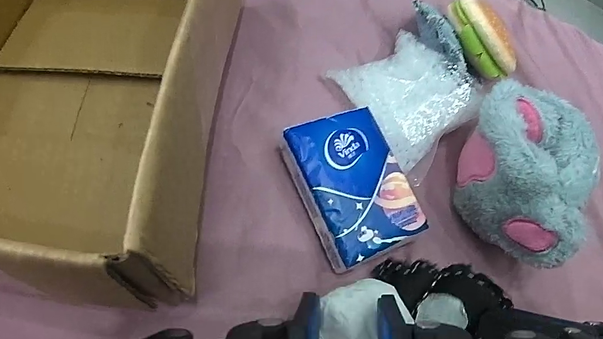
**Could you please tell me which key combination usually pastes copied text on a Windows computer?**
Ctrl + V.

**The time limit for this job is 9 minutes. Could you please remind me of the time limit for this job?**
The time limit for this job is 9 minutes.

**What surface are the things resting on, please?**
A pink cloth.

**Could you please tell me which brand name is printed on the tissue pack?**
The brand name on the pack is Vinda.

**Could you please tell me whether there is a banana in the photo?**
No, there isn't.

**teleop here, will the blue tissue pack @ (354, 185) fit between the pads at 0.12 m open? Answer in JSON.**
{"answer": true}

